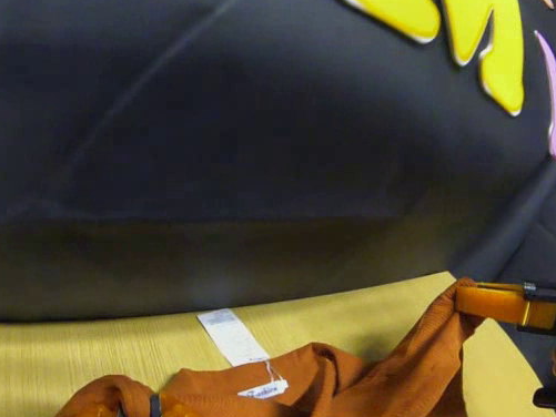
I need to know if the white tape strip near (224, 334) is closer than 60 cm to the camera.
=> Yes.
